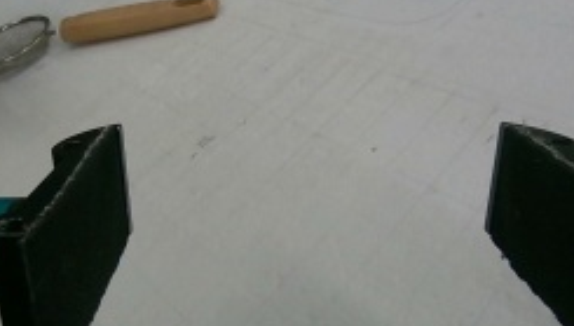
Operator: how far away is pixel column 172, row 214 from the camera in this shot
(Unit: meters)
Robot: 0.22
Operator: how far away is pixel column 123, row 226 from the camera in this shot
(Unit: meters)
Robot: 0.10
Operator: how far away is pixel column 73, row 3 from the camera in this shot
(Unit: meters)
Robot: 0.42
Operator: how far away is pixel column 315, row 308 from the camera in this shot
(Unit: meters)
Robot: 0.17
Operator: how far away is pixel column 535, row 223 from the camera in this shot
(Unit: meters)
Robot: 0.09
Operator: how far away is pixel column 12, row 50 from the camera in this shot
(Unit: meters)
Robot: 0.39
